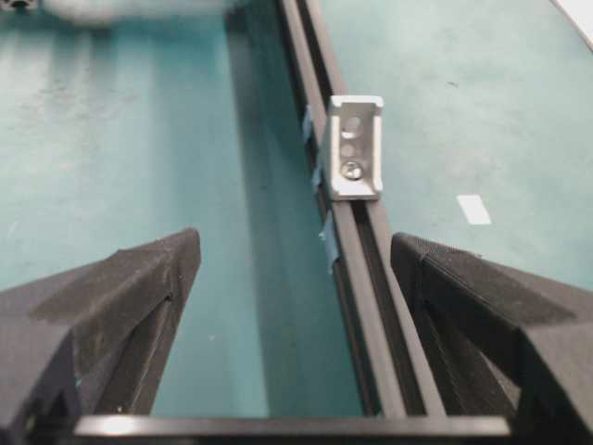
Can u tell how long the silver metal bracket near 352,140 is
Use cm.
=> ~3.8 centimetres
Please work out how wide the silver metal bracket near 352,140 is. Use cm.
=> ~2.2 centimetres
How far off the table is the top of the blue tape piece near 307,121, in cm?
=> ~3.4 centimetres
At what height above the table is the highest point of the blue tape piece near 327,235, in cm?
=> ~3.0 centimetres
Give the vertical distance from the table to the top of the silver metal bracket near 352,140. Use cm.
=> ~6.2 centimetres
